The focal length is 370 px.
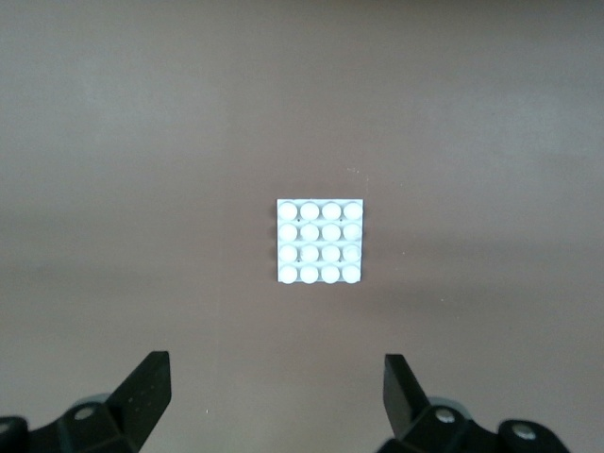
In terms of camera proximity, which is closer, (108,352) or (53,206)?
(53,206)

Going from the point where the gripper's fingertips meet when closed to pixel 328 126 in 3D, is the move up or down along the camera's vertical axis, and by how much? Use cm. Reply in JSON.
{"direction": "up", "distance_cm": 20.5}

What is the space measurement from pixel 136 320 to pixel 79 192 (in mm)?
214

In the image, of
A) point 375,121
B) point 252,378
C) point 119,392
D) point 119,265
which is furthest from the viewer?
point 252,378

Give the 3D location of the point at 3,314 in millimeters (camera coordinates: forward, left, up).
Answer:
(568, 472, -136)

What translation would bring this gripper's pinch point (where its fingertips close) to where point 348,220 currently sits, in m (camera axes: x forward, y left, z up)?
(0.383, -0.077, 0.071)

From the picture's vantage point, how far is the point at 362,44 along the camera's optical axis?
1.653ft

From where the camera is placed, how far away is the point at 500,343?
1.945ft

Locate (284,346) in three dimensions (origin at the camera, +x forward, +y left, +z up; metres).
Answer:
(0.589, 0.032, -0.192)

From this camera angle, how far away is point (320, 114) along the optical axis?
0.521 meters

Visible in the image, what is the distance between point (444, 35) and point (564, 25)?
0.167 m

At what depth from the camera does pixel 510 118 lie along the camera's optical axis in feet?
1.727

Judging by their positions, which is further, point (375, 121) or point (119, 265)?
point (119, 265)

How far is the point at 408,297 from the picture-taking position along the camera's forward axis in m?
0.576

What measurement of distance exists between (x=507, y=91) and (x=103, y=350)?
733 mm

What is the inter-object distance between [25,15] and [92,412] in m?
0.596

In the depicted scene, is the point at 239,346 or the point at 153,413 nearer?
the point at 153,413

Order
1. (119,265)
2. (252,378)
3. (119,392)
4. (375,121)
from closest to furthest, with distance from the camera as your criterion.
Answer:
(119,392) → (375,121) → (119,265) → (252,378)

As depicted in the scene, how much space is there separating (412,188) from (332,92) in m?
0.182

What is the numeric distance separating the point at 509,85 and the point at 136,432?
59.5cm

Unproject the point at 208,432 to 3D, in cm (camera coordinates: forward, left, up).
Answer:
(61.4, 16.3, -34.7)

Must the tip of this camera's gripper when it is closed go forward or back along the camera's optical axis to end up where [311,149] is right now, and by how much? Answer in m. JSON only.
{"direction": "forward", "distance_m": 0.367}

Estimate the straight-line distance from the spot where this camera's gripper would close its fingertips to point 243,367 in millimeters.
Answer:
470

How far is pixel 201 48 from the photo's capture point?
1.644ft

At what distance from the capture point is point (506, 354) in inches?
23.49

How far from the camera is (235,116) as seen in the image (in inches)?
20.45

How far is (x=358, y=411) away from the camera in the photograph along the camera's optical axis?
2.008 ft
